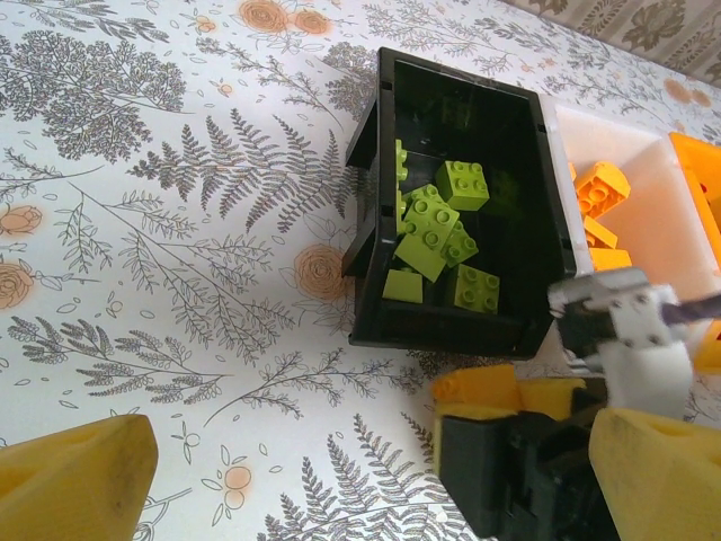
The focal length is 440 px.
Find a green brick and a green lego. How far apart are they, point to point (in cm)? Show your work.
Green brick: pixel (417, 250), depth ~ 27.6 cm
Green lego: pixel (459, 179), depth ~ 32.4 cm
Gap across the image ~ 6.6 cm
Depth gap = 32.4 - 27.6 = 4.8 cm
Straight-line distance = sqrt(gap across the image**2 + depth gap**2) = sqrt(6.6**2 + 4.8**2) = 8.2 cm
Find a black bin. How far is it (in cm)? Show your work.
Location: (446, 113)
Edge pixels: (449, 350), (473, 75)
Apparent span = sqrt((473 - 449)**2 + (350 - 75)**2) = 276 px
Actual span ~ 18.2 cm
Depth = focal length * actual span / apparent span = 440 * 18.2 / 276 = 29.0 cm
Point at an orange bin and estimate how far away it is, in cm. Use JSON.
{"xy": [700, 158], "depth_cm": 35.5}
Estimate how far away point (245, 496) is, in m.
0.223
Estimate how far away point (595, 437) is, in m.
0.093
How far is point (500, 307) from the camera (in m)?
0.299
